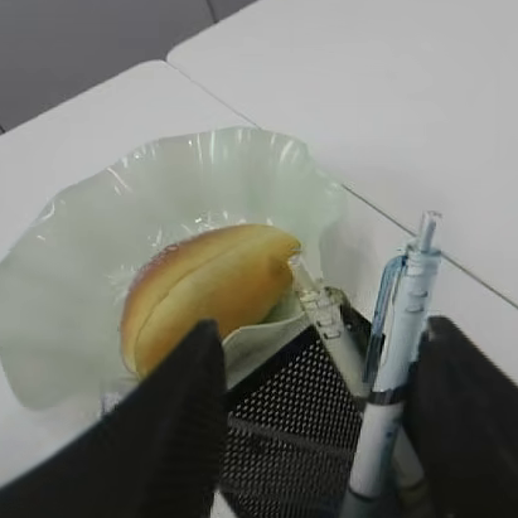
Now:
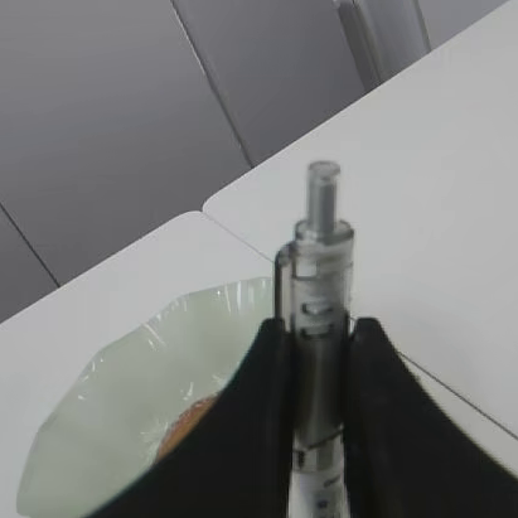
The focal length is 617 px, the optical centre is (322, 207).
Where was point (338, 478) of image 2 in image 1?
moved
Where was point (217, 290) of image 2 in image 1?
[188, 139]
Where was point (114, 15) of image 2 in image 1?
out of view
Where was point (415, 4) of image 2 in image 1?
out of view
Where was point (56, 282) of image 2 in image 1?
[0, 128]
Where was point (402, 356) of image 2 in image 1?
[380, 216]
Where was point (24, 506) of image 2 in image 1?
out of view
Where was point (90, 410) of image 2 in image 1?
[51, 250]
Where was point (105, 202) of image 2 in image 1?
[54, 46]
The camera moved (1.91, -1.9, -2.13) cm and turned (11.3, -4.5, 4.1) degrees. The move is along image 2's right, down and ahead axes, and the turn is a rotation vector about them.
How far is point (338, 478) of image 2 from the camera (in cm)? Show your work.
In image 1: it moved, so can't triangulate
Estimated depth ≈ 12.1 cm
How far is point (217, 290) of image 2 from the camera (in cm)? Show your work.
In image 1: (188, 139)
Lens distortion: small
Corrected for the turn = (188, 139) rotated by (-11.3, 4.5, -4.1) degrees = (238, 269)
Disparity in x = 238 - 217 = 21 px
Pixels from centre = 238 - 322 = -84 px
Depth = (focal length × move right - pixels from centre × move ahead) / disparity = (617 × 1.91 - (-84) × (-2.13)) / 21 = (1178.47 - 178.92) / 21 = 999.55 / 21 = 47.6 cm
